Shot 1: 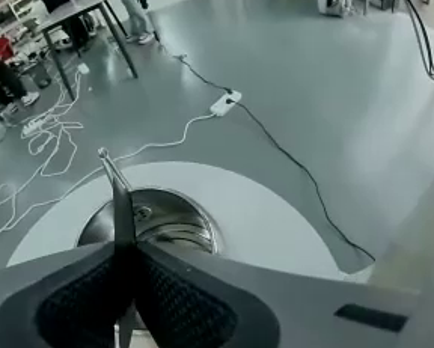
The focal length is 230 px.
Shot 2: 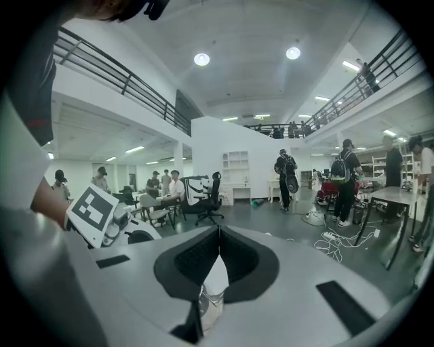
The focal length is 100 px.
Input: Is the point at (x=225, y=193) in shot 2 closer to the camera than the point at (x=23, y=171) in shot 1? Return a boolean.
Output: False
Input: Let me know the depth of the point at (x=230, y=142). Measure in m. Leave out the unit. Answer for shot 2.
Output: 4.69
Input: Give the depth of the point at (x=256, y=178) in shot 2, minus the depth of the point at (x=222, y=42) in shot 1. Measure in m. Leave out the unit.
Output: 1.95
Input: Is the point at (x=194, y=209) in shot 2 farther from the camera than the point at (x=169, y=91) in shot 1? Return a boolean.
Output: True
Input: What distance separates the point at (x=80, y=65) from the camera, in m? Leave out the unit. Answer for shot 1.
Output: 2.92
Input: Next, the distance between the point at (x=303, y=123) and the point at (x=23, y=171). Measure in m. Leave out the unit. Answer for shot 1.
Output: 2.45
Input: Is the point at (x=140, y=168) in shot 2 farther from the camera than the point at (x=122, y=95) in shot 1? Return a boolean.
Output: True
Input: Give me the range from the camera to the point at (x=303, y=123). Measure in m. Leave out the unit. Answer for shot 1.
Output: 1.69
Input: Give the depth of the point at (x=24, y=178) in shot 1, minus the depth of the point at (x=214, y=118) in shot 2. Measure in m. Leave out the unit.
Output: -3.24
